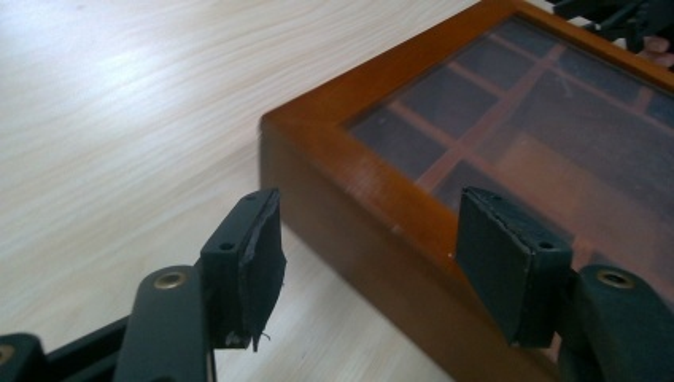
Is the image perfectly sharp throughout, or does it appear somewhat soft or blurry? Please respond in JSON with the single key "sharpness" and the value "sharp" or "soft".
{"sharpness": "soft"}

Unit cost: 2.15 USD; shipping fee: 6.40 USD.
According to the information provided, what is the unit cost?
2.15 USD

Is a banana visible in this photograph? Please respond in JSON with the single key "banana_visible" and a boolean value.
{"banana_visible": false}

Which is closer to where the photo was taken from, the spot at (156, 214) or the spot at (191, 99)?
The spot at (156, 214).

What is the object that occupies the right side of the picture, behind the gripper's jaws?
A wooden box with a transparent lid

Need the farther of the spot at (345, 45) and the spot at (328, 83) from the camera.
The spot at (345, 45).

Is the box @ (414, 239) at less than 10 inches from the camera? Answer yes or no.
Yes.

